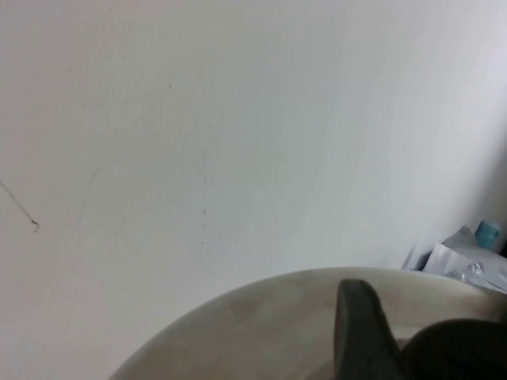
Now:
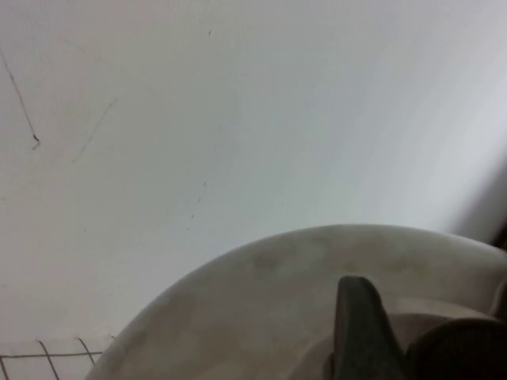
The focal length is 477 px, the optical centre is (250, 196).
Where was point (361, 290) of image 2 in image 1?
on the gripper
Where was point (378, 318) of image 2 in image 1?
on the gripper
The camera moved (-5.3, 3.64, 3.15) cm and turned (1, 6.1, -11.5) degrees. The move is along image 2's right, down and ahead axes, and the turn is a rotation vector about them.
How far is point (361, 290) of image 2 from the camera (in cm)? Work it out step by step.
Match in image 1: it moves with the camera, so can't triangulate
Depth ~ 10.4 cm
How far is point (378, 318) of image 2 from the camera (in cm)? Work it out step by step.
Match in image 1: it moves with the camera, so can't triangulate
Depth ~ 9.1 cm
